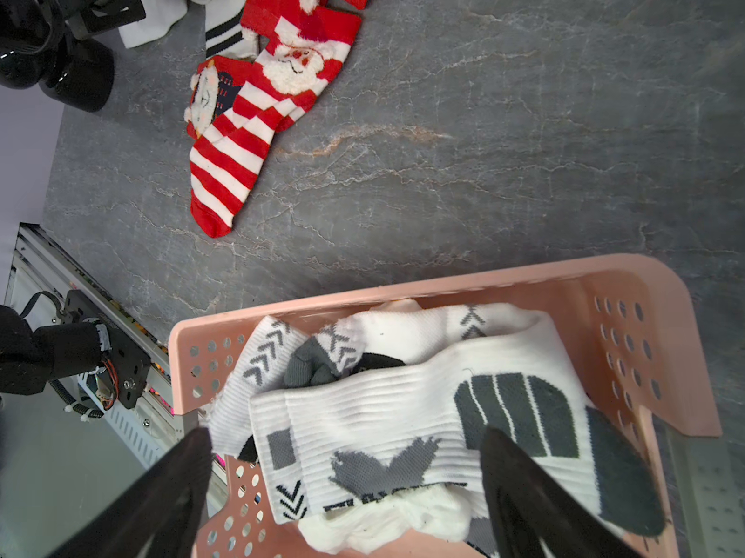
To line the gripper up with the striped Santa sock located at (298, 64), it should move 4 cm to the left and 12 cm up.
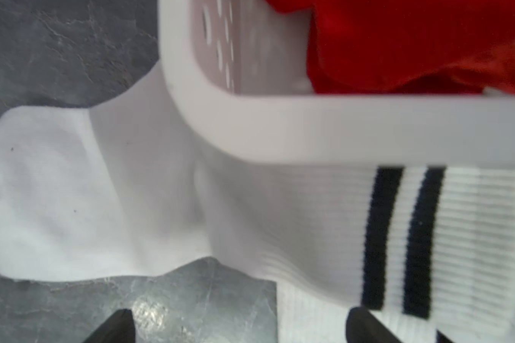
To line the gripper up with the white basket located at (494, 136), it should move 4 cm to the right and 7 cm up.
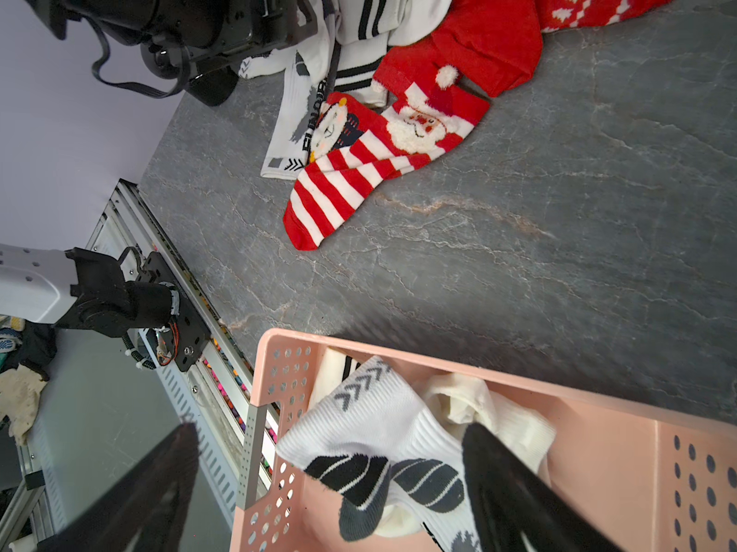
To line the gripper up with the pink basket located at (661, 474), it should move 21 cm to the right and 11 cm down.
